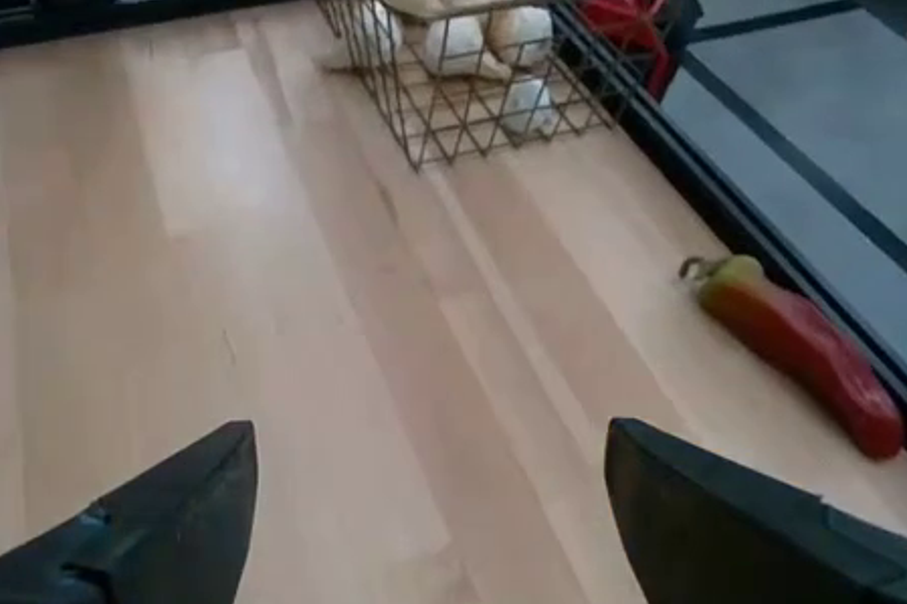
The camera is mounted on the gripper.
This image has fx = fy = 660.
(1) What's the grasp width for the loose red pepper at (800, 344)?
A. 0.021 metres B. 0.035 metres
Solution: B
(2) Range to the loose red pepper at (800, 344)?
A. 0.040 metres B. 0.167 metres C. 0.081 metres D. 0.341 metres
Solution: D
